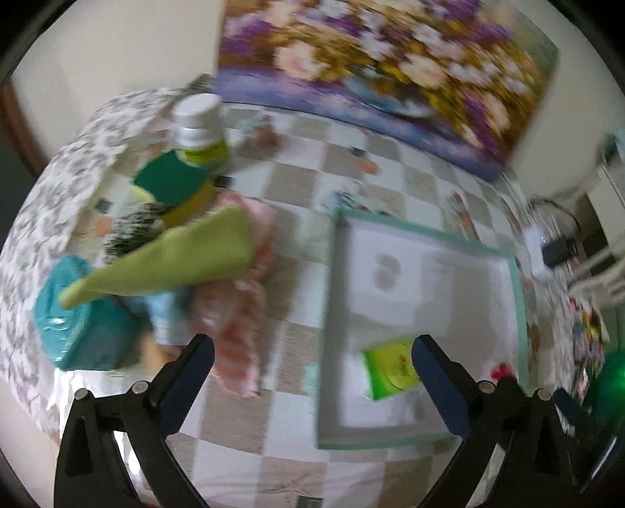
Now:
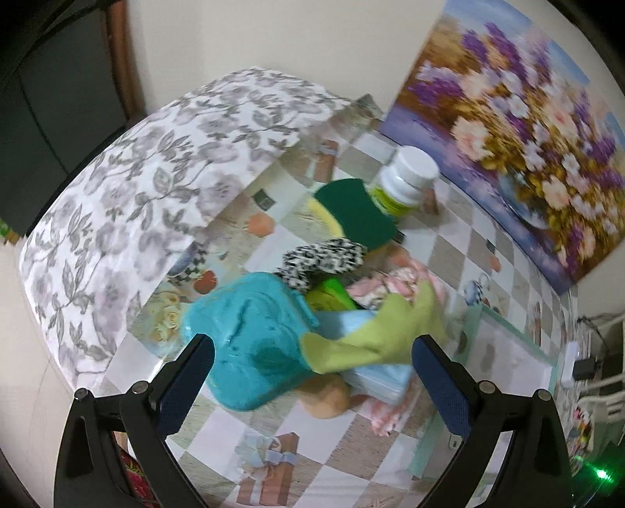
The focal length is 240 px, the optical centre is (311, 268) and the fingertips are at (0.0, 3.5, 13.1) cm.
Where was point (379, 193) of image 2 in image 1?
[184, 151]
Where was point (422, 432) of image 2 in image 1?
[311, 386]
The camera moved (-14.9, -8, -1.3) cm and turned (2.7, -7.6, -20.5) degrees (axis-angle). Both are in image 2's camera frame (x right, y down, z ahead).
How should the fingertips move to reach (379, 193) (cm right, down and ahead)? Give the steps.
Same point in image 1: (184, 151)
Lens distortion: too large to triangulate
Depth ≈ 27.0 cm
Right of the camera ≈ 8.2 cm
Down from the camera ≈ -9.0 cm
From the fingertips = (right, down, depth) − fingertips = (8.2, -9.0, 27.0) − (0.0, 3.5, 13.1) = (8.2, -12.5, 13.9) cm
Would closing now pinch that exact spot? no
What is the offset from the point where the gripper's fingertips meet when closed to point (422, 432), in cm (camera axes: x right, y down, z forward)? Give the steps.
Same point in image 1: (311, 386)
Lens distortion: too large to triangulate
Depth ≈ 21.6 cm
Right of the camera ≈ 13.4 cm
Down from the camera ≈ 19.7 cm
From the fingertips = (right, down, depth) − fingertips = (13.4, 19.7, 21.6) − (0.0, 3.5, 13.1) = (13.4, 16.2, 8.5) cm
Would closing now pinch that exact spot? no
